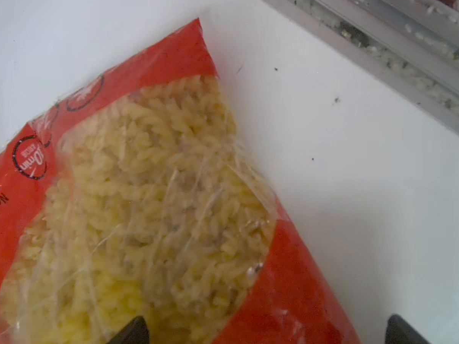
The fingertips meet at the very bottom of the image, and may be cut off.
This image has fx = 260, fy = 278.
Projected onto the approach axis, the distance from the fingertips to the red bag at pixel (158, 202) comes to 3.1 cm.
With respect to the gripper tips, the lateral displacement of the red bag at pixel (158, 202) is 4.4 cm left.
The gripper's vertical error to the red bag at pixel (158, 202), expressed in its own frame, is 3.2 cm up.
